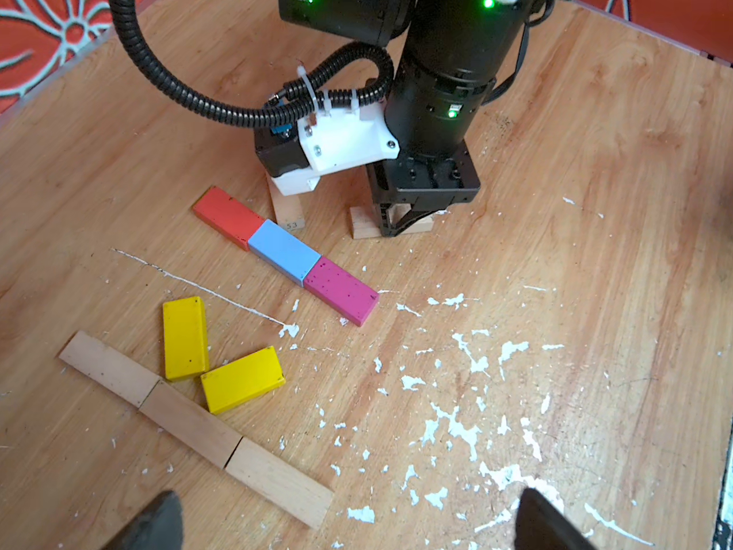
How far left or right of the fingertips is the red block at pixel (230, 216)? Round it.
Should be 4 inches to the left.
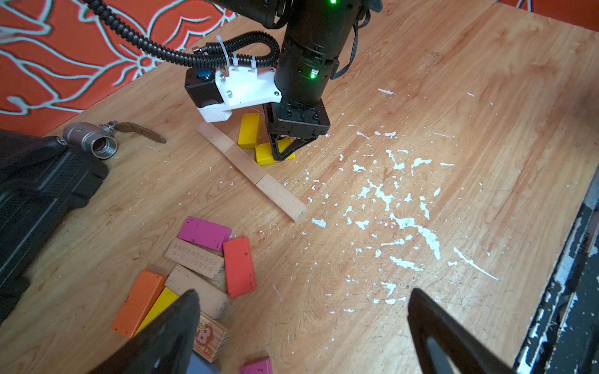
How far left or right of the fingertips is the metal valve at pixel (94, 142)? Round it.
Should be 13 inches to the left.
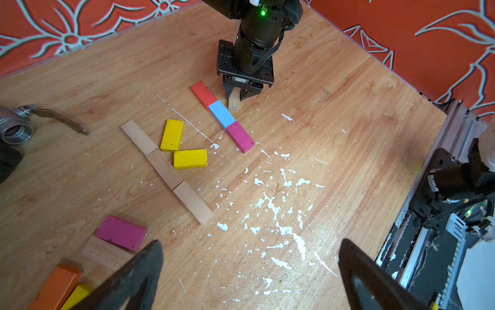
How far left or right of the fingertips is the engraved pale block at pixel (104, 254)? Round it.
Should be 8 inches to the left.
